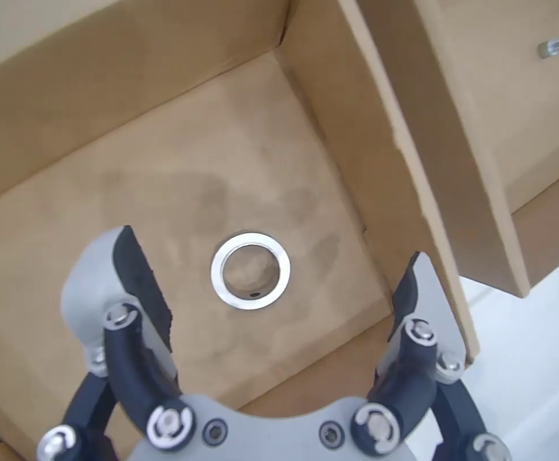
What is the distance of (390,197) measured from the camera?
0.478 ft

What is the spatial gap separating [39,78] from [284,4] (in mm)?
113

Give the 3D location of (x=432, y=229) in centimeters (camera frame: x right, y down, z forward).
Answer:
(7.2, 0.0, 13.0)

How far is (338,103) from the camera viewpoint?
0.143 meters

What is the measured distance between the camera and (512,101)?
8.28 inches

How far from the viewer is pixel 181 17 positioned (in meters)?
0.111

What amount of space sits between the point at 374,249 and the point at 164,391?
163 mm

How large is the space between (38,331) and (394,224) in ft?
0.732

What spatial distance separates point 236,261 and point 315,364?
10.0 cm

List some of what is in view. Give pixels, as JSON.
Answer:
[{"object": "metal ring", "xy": [251, 270]}]

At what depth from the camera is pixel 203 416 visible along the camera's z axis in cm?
5.8

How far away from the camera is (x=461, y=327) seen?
0.144 metres

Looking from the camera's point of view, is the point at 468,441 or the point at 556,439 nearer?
the point at 468,441

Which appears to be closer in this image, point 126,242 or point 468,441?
point 468,441

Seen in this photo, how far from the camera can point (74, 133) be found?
0.135 metres

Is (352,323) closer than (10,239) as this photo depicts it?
No

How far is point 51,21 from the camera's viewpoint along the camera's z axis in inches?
3.54

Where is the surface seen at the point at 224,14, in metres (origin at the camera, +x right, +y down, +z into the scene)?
(-0.025, -0.096, 0.121)
